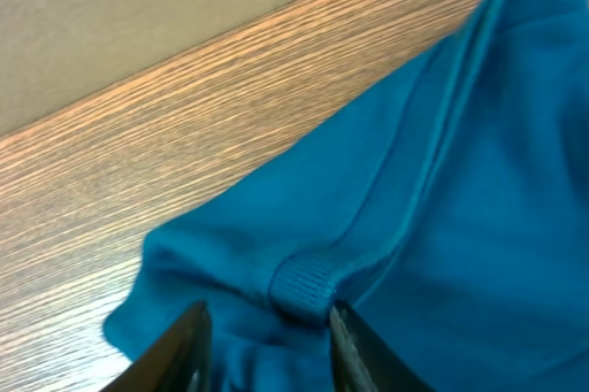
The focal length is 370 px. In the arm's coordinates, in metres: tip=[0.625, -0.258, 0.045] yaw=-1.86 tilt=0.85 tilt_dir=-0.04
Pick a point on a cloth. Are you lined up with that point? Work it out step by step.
Cloth: pixel (445, 213)
Going straight down, the gripper lands at: (292, 319)
Gap right in the image ≈ 0.052 m
Gap up in the image ≈ 0.035 m
Image right, in the arm's axes = (cos(yaw), sin(yaw)) = (cos(-1.86), sin(-1.86)) = (-0.285, -0.958)
Image up, in the arm's axes = (-sin(yaw), cos(yaw)) = (0.958, -0.285)
Move = gap right * image right + gap up * image up = 0.052 * (-0.285, -0.958) + 0.035 * (0.958, -0.285) = (0.019, -0.060) m
Goal = tip + move = (0.625, -0.258) + (0.019, -0.060) = (0.644, -0.318) m
Length of the move = sqrt(0.019^2 + (-0.060)^2) = 0.063 m
Lined up (within 0.02 m)? 0.063 >= 0.02, so no
